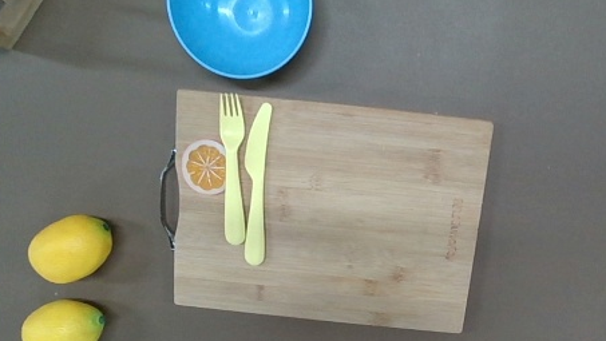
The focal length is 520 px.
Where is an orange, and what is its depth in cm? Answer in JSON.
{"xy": [202, 162], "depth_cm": 53.9}
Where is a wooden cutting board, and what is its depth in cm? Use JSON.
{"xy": [375, 190], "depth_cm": 55.3}
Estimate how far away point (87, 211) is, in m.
0.566
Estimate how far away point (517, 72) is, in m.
0.534
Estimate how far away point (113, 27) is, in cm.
52.4
